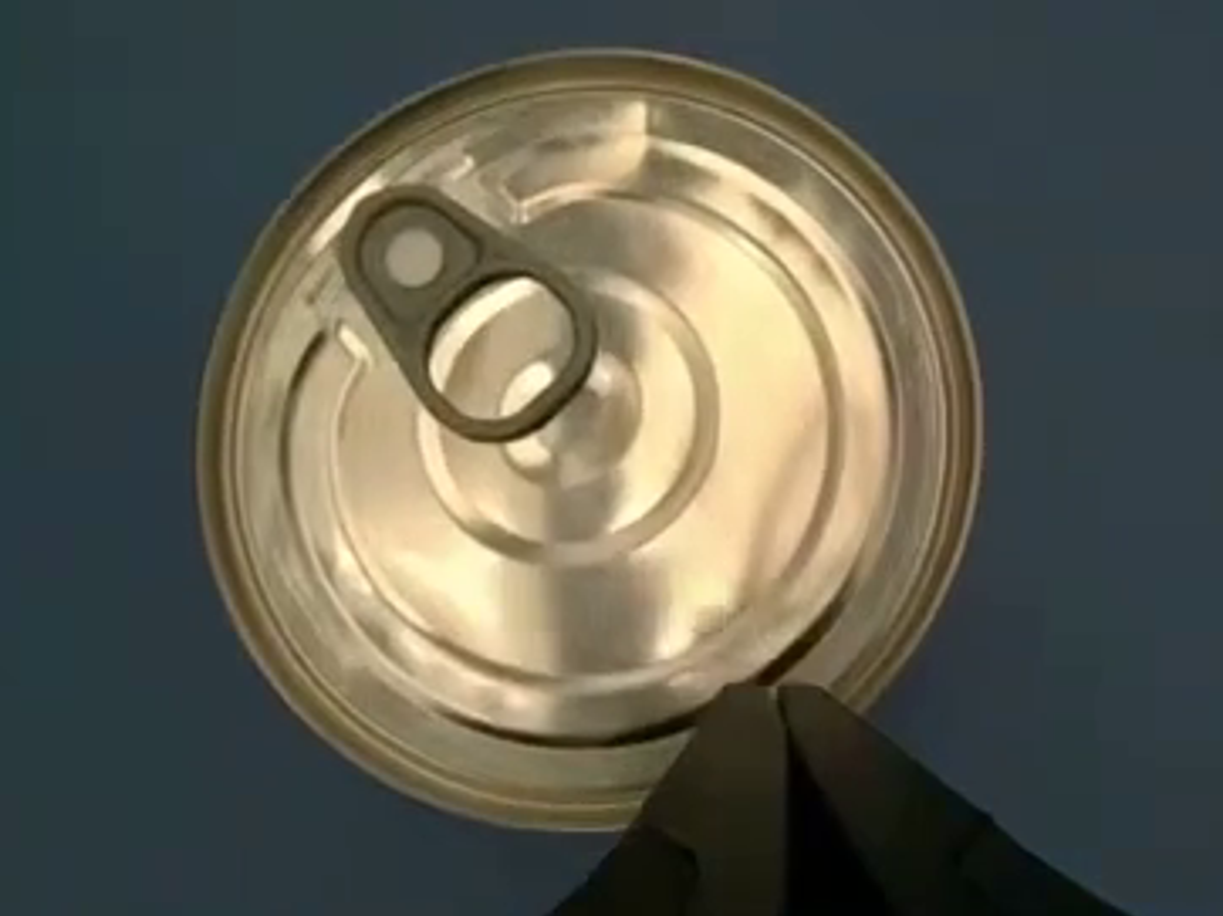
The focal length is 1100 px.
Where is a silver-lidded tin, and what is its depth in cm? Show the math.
Position in the image: (508, 586)
Endpoints: (229, 601), (940, 255)
Apparent span = sqrt((940 - 229)**2 + (601 - 255)**2) = 791 px
Actual span ~ 9.0 cm
Depth = focal length * actual span / apparent span = 1100 * 9.0 / 791 = 12.5 cm
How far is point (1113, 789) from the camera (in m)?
0.148
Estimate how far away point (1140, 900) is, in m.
0.147
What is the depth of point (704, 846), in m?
0.070
